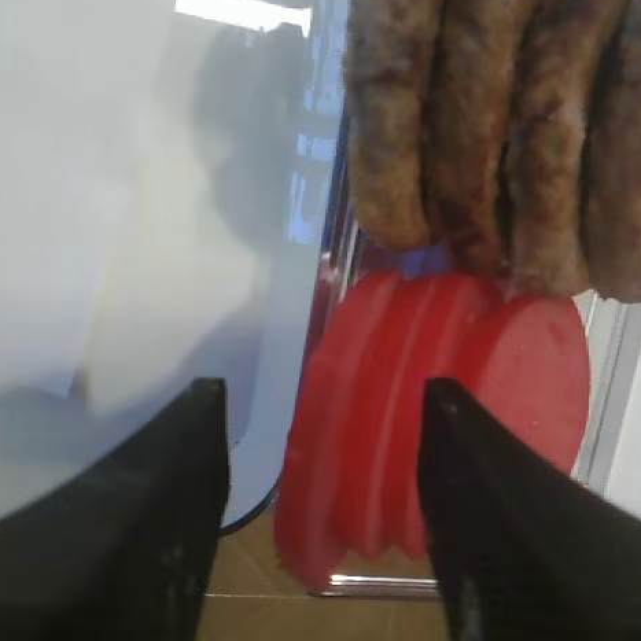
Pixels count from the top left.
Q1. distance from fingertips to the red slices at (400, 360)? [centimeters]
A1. approximately 3.9 centimeters

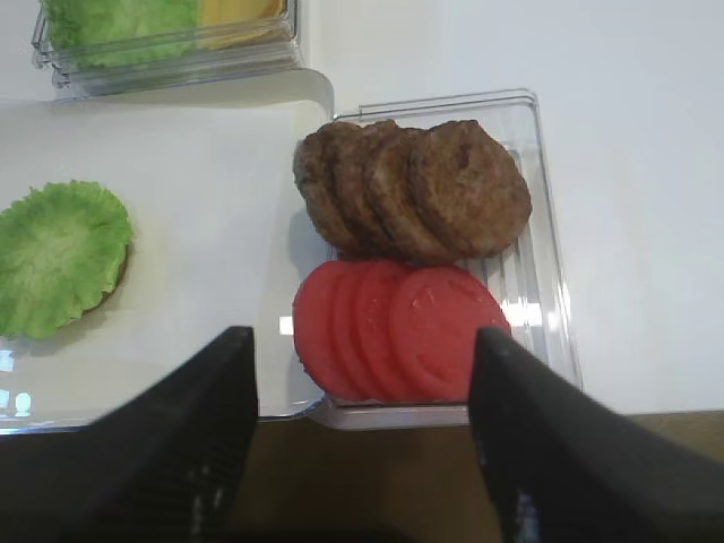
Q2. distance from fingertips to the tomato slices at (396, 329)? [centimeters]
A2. approximately 18.2 centimeters

